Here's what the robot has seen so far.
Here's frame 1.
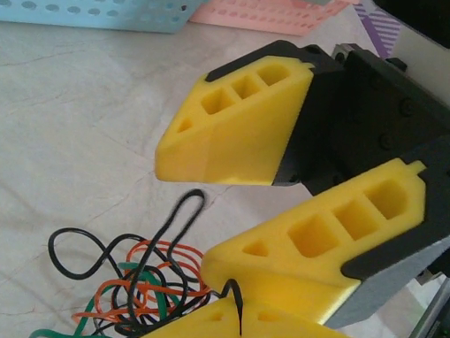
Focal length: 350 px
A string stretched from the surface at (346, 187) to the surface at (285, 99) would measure 46 mm.
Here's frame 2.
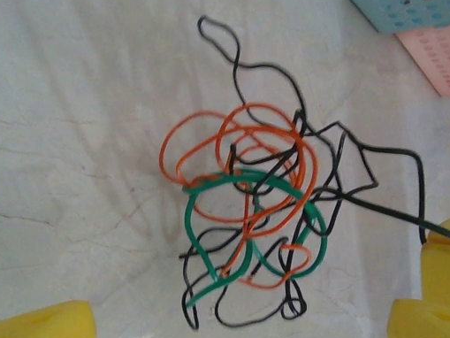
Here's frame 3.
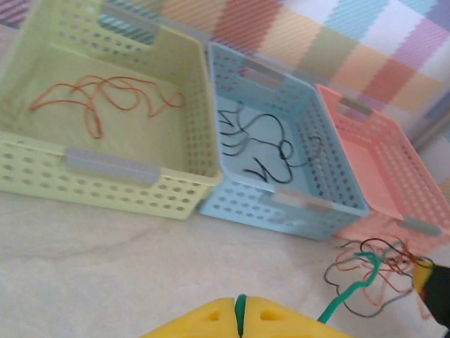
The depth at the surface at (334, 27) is 615 mm.
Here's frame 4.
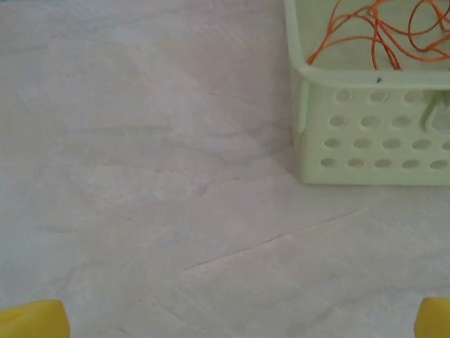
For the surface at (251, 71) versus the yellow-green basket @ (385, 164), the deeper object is the surface at (251, 71).
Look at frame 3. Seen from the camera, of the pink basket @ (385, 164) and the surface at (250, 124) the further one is the pink basket @ (385, 164).
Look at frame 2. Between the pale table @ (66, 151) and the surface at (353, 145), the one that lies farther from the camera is the surface at (353, 145).
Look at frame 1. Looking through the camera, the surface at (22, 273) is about 205 mm away.
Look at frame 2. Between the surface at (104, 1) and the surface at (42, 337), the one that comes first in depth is the surface at (42, 337).
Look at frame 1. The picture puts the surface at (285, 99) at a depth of 125 mm.
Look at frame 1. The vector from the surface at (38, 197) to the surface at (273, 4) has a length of 287 mm.
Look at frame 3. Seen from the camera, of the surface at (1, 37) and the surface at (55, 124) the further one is the surface at (1, 37).
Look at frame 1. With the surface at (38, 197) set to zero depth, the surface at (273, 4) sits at 136 mm.
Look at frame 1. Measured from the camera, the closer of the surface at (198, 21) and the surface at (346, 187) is the surface at (346, 187).
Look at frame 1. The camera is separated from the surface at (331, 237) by 86 mm.
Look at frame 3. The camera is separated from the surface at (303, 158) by 579 mm.
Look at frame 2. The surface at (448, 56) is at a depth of 364 mm.
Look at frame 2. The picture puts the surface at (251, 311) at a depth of 219 mm.
